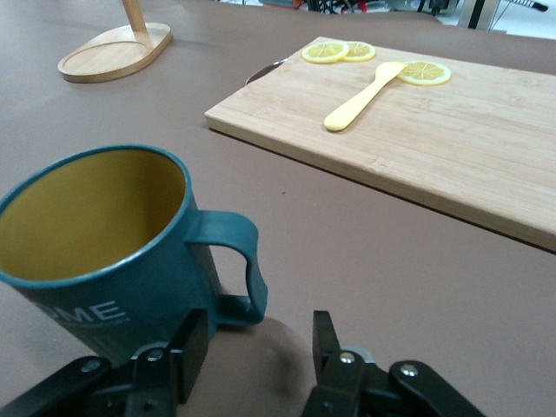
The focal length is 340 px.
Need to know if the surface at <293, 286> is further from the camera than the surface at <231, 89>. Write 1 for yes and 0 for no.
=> 0
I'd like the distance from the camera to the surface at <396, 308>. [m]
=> Around 0.198 m.
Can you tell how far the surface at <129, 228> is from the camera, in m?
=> Around 0.197 m.
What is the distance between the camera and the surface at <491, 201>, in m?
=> Around 0.233 m.
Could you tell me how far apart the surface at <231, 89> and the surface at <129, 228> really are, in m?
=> Around 0.271 m.
